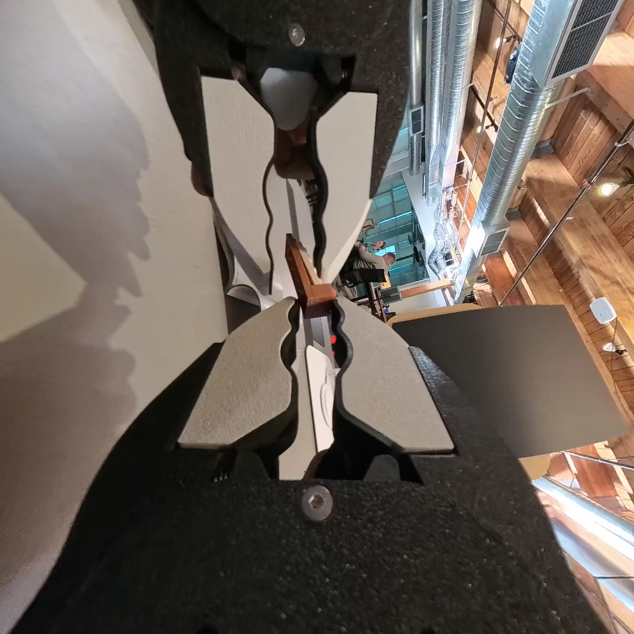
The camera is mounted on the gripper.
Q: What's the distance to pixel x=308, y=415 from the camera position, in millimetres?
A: Around 442mm
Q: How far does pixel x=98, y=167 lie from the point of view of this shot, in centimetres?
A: Around 19.3cm
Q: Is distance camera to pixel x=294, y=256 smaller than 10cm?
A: No
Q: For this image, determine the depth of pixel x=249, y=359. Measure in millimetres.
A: Around 88mm
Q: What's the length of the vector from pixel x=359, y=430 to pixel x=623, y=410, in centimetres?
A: Around 508.1cm
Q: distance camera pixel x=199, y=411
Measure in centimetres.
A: Around 7.1cm
